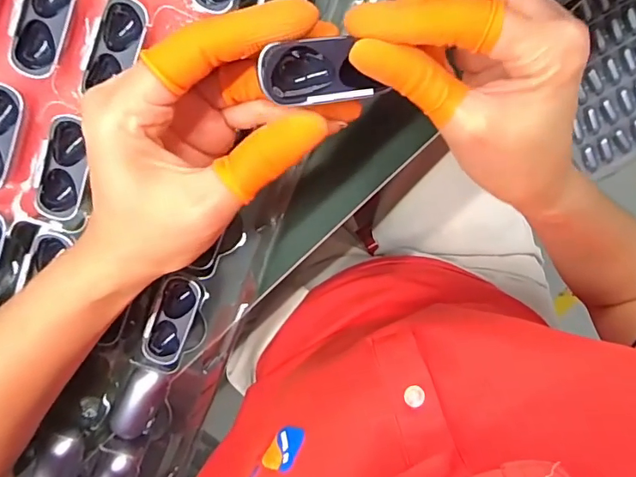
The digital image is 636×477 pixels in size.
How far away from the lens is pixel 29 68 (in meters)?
0.285

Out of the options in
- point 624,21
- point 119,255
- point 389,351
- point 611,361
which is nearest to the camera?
point 119,255

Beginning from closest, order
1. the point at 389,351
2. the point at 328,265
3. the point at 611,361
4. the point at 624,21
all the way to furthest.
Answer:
the point at 611,361, the point at 389,351, the point at 328,265, the point at 624,21

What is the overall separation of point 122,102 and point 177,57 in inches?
0.96

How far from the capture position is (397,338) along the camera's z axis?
0.295 meters

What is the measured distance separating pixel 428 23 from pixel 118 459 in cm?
33.8

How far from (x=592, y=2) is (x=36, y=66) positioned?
1014mm

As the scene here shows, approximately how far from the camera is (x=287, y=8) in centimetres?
17.8

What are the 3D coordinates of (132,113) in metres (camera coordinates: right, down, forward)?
(-0.062, -0.043, 0.176)

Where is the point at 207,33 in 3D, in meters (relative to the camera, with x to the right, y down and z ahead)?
(-0.037, -0.070, 0.173)

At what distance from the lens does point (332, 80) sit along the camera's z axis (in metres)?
0.190

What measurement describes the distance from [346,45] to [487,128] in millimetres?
63

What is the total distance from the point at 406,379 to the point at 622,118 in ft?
3.151

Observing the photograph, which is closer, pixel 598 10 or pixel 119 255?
pixel 119 255

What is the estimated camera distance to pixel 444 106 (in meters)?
0.189

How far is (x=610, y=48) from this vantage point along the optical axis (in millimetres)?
930

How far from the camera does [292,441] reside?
0.258 m

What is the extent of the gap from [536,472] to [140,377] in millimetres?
251

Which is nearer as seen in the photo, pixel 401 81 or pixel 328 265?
pixel 401 81

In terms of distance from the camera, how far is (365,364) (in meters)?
0.284

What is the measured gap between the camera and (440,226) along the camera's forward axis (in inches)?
19.51

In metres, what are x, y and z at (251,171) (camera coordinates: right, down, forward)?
(-0.023, -0.025, 0.186)
